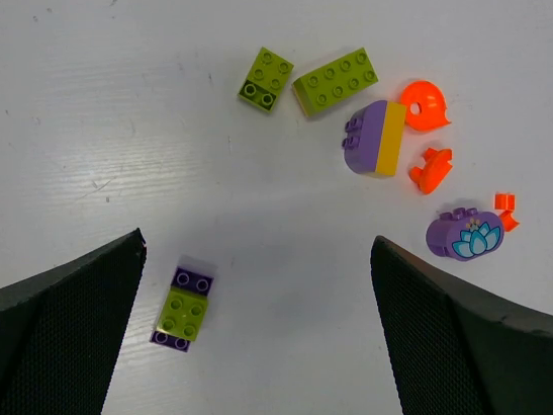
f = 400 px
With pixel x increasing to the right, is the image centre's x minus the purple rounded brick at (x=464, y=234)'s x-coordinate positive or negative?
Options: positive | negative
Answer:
negative
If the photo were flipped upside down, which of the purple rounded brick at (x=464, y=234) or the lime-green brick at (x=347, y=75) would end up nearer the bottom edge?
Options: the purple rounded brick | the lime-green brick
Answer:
the lime-green brick
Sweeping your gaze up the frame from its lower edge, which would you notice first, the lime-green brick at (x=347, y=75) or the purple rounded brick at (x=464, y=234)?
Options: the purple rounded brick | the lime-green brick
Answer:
the purple rounded brick
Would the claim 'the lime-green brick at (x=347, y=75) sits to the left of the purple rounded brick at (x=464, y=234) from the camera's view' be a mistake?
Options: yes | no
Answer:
no
